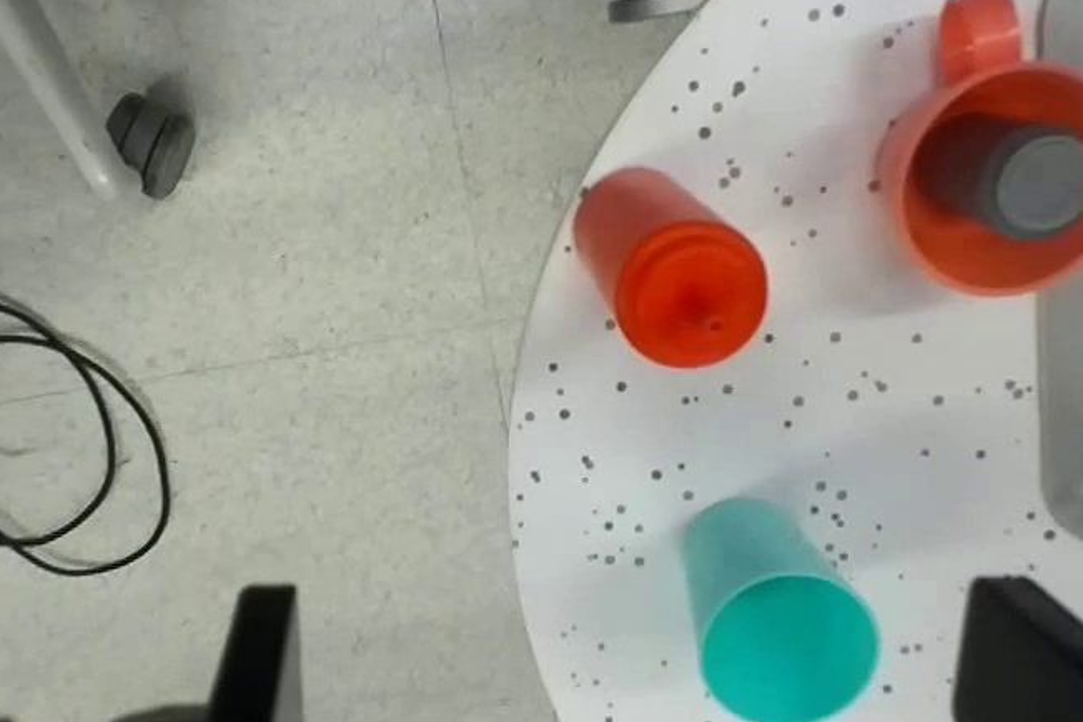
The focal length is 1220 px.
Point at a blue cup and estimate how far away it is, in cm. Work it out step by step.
Location: (789, 642)
Endpoints: (702, 671), (828, 562)
Apparent span = sqrt((828 - 702)**2 + (671 - 562)**2) = 167 px
Physical span ~ 4.2 cm
Depth = focal length * physical span / apparent span = 1220 * 4.2 / 167 = 30.7 cm
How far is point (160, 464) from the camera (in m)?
1.008
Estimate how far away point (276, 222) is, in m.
0.928
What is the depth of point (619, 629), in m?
0.403
